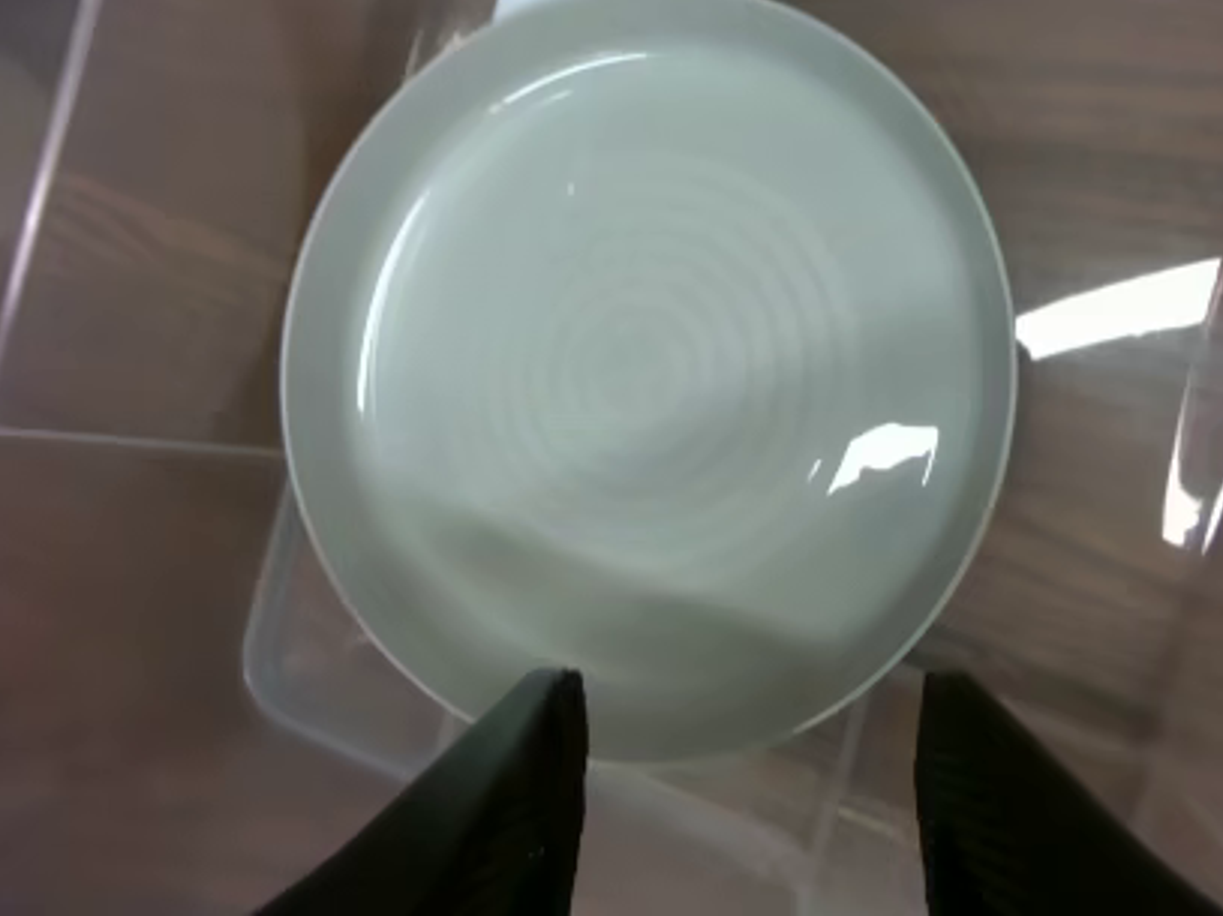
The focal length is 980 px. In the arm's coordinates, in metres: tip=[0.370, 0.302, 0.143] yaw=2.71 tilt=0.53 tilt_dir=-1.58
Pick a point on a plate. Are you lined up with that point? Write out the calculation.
Plate: pixel (653, 331)
Going straight down, the gripper lands at: (875, 545)
Error right in the image ≈ -0.055 m
Error up in the image ≈ 0.052 m
Image right, in the arm's axes = (cos(yaw), sin(yaw)) = (cos(2.71), sin(2.71)) = (-0.908, 0.418)
Image up, in the arm's axes = (-sin(yaw), cos(yaw)) = (-0.418, -0.908)
Move = error right × image right + error up × image up = -0.055 × (-0.908, 0.418) + 0.052 × (-0.418, -0.908) = (0.028, -0.070) m
New position = tip + move = (0.370, 0.302) + (0.028, -0.070) = (0.398, 0.232) m
Distance to move = √(0.028² + (-0.070)²) = 0.075 m
Lined up (within 0.02 m)? 0.075 ≥ 0.02, so no
